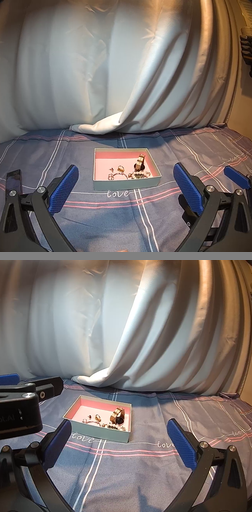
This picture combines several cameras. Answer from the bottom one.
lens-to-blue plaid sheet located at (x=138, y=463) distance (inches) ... 10
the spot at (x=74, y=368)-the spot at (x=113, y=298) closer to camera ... spot at (x=113, y=298)
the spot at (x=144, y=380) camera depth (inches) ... 21
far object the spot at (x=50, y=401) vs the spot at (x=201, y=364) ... spot at (x=201, y=364)
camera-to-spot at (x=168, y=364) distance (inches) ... 19
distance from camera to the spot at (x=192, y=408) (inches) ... 20
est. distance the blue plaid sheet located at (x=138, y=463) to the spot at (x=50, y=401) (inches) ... 17
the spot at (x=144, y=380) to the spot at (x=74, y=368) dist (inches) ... 15
